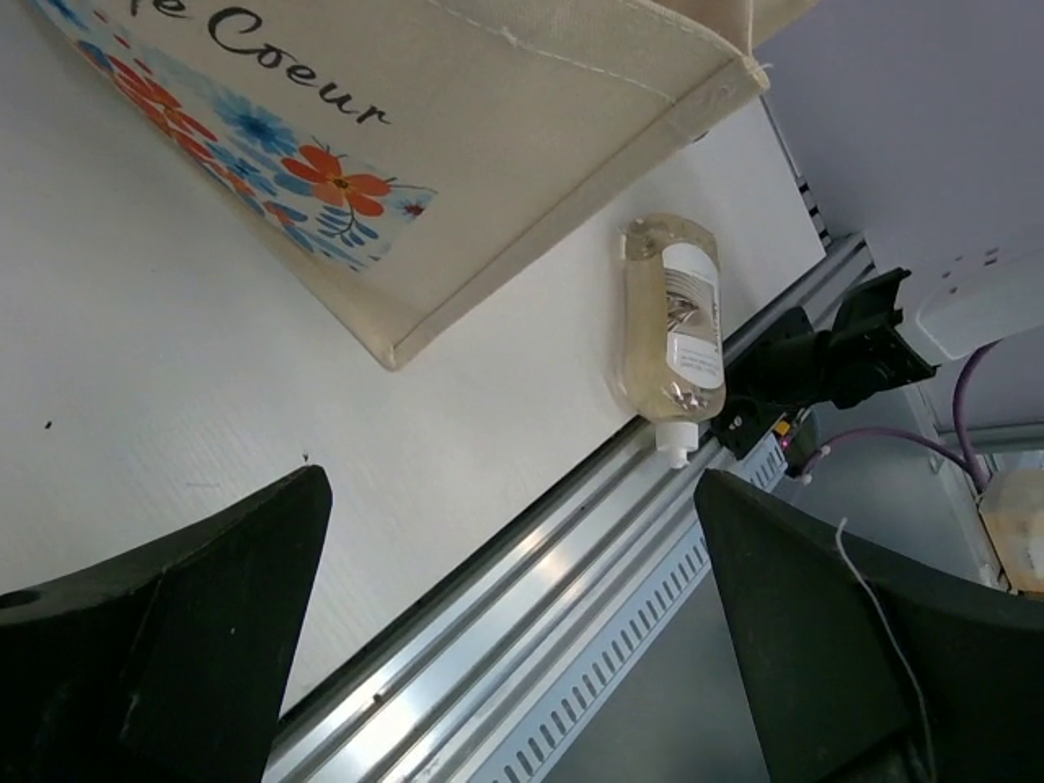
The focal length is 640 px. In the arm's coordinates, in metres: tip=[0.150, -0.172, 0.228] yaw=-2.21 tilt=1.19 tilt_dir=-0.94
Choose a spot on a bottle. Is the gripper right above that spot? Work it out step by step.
Bottle: at (672, 351)
Going straight down, the gripper lands at: (266, 510)
Error right in the picture ≈ 0.259 m
Error up in the picture ≈ 0.121 m
Picture right, in the arm's axes = (cos(yaw), sin(yaw)) = (cos(-2.21), sin(-2.21)) = (-0.597, -0.803)
Picture up, in the arm's axes = (-sin(yaw), cos(yaw)) = (0.803, -0.597)
Move = error right · picture right + error up · picture up = 0.259 · (-0.597, -0.803) + 0.121 · (0.803, -0.597) = (-0.057, -0.280) m
Goal = tip + move = (0.150, -0.172) + (-0.057, -0.280) = (0.093, -0.452) m
Length of the move = √((-0.057)² + (-0.280)²) = 0.286 m
Lined up (within 0.02 m)? 0.286 ≥ 0.02, so no
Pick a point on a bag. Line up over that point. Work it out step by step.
Bag: at (418, 142)
Going straight down, the gripper lands at: (266, 510)
Error right in the picture ≈ -0.005 m, after correcting for the viewing angle (in raw pixels, the point is right of the landing spot)
Error up in the picture ≈ 0.116 m
Picture right, in the arm's axes = (cos(yaw), sin(yaw)) = (cos(-2.21), sin(-2.21)) = (-0.597, -0.803)
Picture up, in the arm's axes = (-sin(yaw), cos(yaw)) = (0.803, -0.597)
Move = error right · picture right + error up · picture up = -0.005 · (-0.597, -0.803) + 0.116 · (0.803, -0.597) = (0.096, -0.065) m
Goal = tip + move = (0.150, -0.172) + (0.096, -0.065) = (0.246, -0.237) m
Length of the move = √(0.096² + (-0.065)²) = 0.116 m
Already lined up (within 0.02 m)? 0.116 ≥ 0.02, so no
